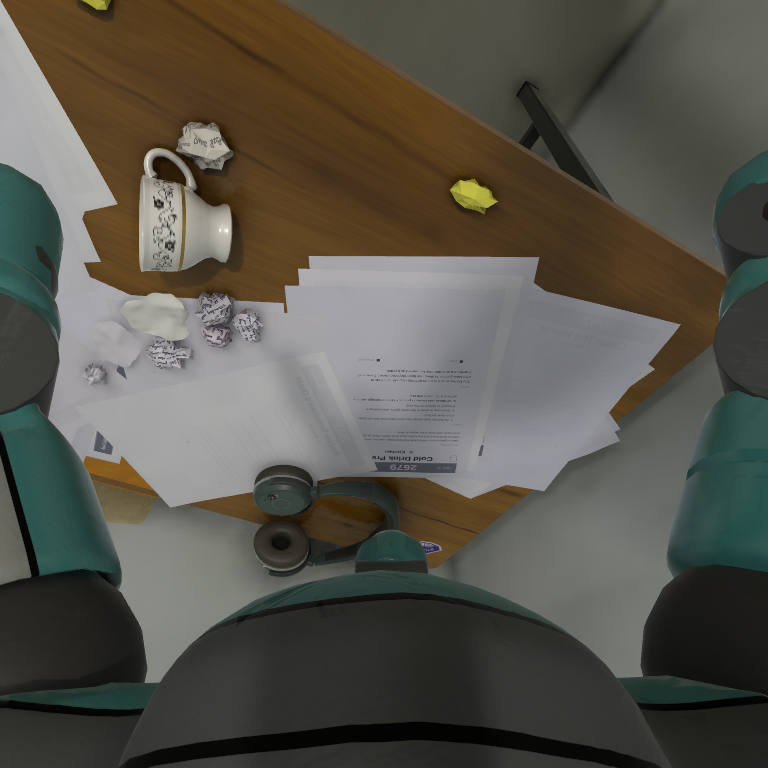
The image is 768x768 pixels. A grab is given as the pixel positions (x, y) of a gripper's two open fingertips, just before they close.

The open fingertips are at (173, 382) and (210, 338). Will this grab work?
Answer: No

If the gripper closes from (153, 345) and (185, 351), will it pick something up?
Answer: No

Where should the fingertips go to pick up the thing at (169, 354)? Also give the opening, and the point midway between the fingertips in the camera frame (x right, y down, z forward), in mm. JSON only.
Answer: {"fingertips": [[137, 335], [200, 358]], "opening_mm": 64, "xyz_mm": [-218, -37, 572]}

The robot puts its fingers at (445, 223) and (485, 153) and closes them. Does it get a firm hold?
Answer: Yes

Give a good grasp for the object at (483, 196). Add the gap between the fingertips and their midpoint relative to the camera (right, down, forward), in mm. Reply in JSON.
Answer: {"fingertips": [[460, 215], [485, 169]], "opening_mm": 43, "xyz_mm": [74, -158, 466]}

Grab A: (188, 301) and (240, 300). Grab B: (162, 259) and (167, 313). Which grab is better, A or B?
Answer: A

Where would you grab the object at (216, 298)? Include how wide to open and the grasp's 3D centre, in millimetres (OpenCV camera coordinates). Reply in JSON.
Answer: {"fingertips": [[211, 277], [217, 329]], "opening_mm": 60, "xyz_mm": [-162, -76, 536]}

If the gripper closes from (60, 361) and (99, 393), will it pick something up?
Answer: No

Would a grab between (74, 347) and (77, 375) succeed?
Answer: No

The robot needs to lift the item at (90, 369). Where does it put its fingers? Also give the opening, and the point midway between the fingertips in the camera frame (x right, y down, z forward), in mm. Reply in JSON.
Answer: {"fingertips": [[75, 362], [117, 379]], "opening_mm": 43, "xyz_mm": [-303, -13, 593]}

